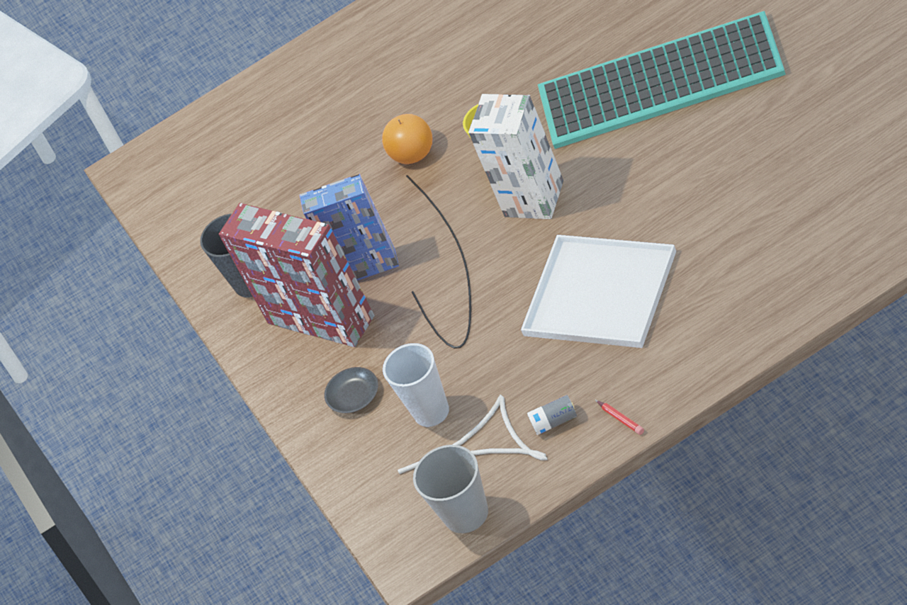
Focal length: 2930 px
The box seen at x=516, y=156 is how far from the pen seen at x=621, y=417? ~1.4 feet
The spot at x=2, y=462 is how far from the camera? ~11.7 feet
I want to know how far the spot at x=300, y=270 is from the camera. ~13.5 feet
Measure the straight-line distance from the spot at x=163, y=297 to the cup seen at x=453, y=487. ~5.0 feet
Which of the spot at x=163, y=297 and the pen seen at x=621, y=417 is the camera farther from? the spot at x=163, y=297
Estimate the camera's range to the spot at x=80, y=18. ~19.5 feet
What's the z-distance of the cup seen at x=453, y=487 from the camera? ~13.1 feet
